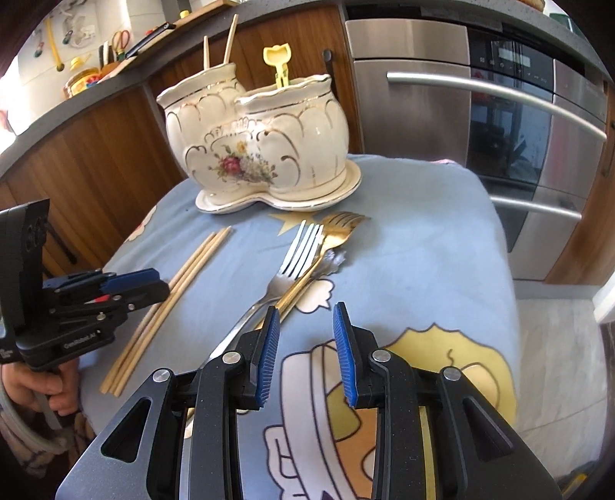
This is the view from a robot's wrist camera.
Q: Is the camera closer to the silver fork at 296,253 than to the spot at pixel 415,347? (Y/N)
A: N
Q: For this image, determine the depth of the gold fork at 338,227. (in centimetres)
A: Approximately 17.5 centimetres.
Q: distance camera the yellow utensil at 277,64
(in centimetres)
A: Approximately 16.0 centimetres.
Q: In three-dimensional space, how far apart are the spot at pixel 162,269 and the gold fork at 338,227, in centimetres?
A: ~17.7 centimetres
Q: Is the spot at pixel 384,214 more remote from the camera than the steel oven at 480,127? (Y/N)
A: N
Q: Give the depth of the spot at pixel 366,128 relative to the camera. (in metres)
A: I'd say 0.373 metres.
